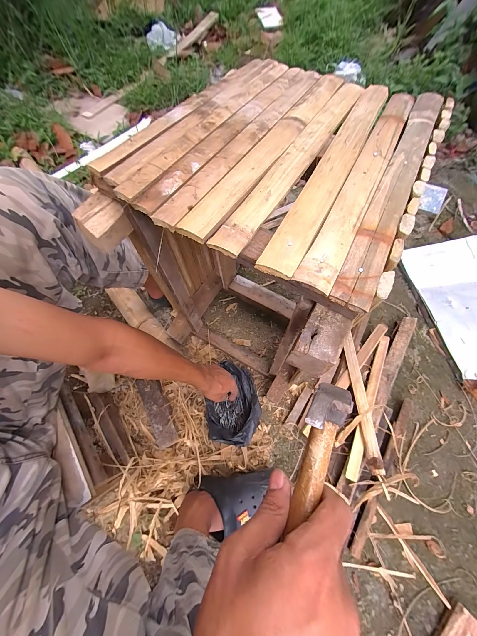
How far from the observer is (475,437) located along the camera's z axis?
1.964 feet

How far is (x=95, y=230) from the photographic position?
319 mm

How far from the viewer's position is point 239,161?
291 mm

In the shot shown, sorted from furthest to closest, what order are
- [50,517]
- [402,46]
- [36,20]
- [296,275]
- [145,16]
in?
[145,16] → [402,46] → [36,20] → [50,517] → [296,275]

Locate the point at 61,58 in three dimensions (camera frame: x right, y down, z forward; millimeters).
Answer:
(-985, -1446, 1315)

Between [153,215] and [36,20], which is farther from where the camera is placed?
[36,20]

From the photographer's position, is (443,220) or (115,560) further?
(443,220)

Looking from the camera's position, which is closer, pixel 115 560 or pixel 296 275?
pixel 296 275

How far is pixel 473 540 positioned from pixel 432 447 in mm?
185

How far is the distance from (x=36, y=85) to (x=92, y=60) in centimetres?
34.4

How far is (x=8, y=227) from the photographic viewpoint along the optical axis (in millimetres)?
283

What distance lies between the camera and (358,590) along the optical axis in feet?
1.637

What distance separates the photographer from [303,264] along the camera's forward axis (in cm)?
22.2

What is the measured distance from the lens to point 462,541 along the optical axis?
0.525 metres

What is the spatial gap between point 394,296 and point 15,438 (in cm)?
97.8

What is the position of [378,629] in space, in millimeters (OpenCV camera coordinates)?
(282, 630, 477)

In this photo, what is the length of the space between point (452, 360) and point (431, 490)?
0.346 m

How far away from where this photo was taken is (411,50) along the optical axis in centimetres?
136.6

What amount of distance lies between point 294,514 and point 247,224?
24.3 centimetres

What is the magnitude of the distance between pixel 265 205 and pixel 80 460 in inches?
21.51

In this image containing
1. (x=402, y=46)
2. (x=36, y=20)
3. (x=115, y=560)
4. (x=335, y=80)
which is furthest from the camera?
(x=402, y=46)

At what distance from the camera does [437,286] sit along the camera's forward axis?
755 mm

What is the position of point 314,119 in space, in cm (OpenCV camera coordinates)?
(10.5, -27.5, 32.7)
